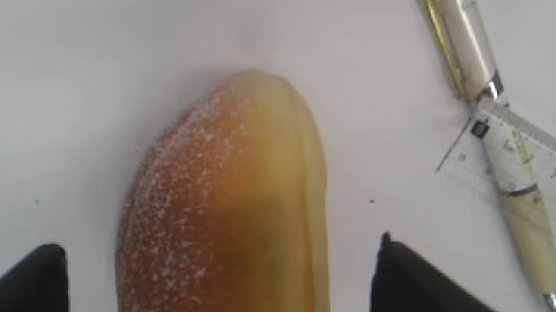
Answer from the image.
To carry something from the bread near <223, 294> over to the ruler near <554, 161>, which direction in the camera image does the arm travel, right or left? right
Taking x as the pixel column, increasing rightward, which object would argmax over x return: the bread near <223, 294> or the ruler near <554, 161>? the ruler
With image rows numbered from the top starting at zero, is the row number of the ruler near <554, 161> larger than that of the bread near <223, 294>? no
